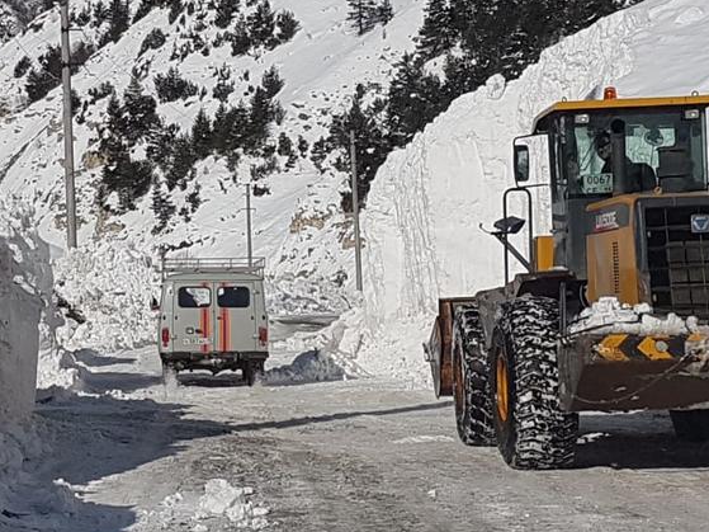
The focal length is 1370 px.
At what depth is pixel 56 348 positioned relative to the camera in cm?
2377

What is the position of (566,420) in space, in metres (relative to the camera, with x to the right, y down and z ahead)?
(1.75, 1.28, 11.48)

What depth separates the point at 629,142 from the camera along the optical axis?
12.6 meters

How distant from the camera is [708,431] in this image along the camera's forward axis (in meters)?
13.2

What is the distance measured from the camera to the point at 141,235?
7239 cm

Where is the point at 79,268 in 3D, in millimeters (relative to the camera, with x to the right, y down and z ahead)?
(-7593, 71, 37526)

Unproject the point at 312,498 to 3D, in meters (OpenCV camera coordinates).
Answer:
(-0.33, 1.83, 10.83)

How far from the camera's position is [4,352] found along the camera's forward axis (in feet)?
45.8

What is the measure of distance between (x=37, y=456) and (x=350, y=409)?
623cm

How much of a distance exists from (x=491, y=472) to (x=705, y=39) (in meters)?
22.4

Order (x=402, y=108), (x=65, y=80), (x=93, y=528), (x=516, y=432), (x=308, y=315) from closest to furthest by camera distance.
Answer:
(x=93, y=528) → (x=516, y=432) → (x=65, y=80) → (x=308, y=315) → (x=402, y=108)

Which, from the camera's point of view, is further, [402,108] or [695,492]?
[402,108]

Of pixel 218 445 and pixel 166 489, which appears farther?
pixel 218 445

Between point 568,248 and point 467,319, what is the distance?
165 cm

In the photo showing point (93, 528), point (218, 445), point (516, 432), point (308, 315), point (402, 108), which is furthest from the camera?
point (402, 108)

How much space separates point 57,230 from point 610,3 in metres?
32.9

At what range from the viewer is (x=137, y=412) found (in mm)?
18557

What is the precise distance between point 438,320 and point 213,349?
9058 millimetres

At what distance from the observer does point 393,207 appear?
98.2 ft

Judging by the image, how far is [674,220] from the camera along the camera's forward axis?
11263 mm

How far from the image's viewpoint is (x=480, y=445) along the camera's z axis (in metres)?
13.7

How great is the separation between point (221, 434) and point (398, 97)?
55636 millimetres

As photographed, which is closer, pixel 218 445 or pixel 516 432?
pixel 516 432
